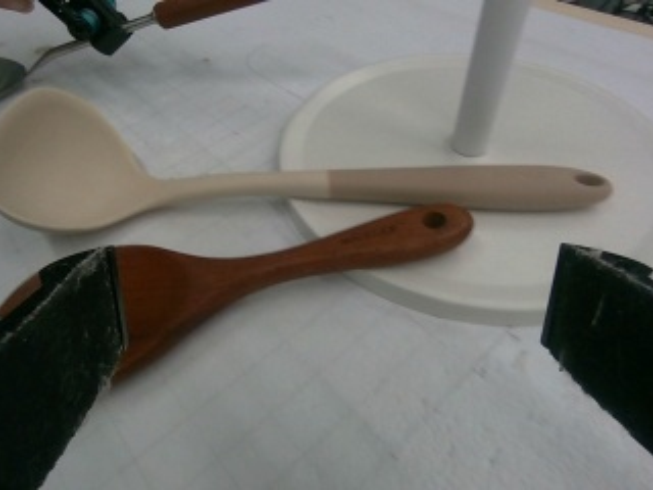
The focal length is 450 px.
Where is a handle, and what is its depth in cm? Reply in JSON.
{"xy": [509, 188], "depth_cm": 20.2}
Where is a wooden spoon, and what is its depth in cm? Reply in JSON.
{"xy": [178, 286], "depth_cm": 18.5}
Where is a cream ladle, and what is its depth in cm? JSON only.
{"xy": [64, 180], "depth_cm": 23.1}
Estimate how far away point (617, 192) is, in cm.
21.3
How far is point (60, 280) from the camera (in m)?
0.072
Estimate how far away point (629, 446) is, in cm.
15.2
